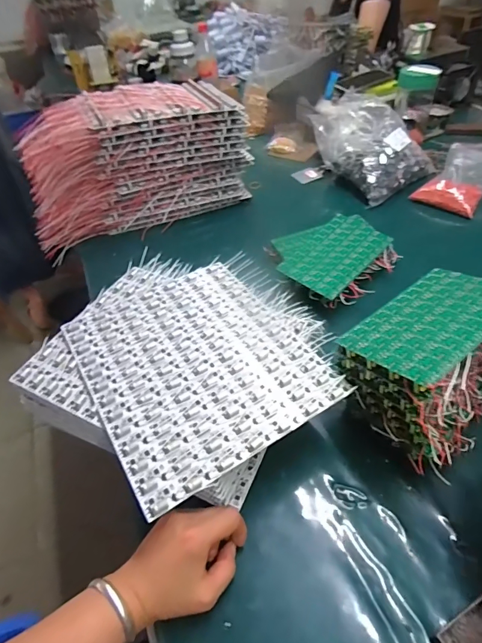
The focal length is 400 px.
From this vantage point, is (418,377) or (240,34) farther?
(240,34)

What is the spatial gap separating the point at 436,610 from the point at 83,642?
0.304 metres

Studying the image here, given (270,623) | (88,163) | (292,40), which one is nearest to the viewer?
(270,623)

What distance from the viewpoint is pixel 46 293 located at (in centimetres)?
162.0

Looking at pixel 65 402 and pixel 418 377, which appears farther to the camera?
pixel 65 402

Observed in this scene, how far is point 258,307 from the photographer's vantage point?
1.750 ft

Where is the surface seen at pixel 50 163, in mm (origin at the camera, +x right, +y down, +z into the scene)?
(-337, -280, 705)

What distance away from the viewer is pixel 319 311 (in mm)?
634

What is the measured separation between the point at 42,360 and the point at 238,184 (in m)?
0.578

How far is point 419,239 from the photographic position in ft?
2.758

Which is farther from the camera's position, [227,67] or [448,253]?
[227,67]

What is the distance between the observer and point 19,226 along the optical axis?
1.451 m

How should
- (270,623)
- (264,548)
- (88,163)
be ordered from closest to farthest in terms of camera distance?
(270,623)
(264,548)
(88,163)

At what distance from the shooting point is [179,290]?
0.555m

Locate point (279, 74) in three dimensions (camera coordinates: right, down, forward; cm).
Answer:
(11.4, -74.0, 119.2)

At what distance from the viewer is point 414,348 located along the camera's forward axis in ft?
1.305

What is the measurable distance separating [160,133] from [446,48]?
0.961 metres

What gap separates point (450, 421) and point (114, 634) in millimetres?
377

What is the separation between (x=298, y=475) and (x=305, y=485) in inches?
0.52

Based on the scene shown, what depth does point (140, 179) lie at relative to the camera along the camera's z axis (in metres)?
0.773

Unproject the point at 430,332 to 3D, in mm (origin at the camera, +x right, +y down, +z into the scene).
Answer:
(196, 11, 412)

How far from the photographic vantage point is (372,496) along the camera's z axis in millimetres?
435

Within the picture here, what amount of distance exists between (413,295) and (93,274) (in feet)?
1.767
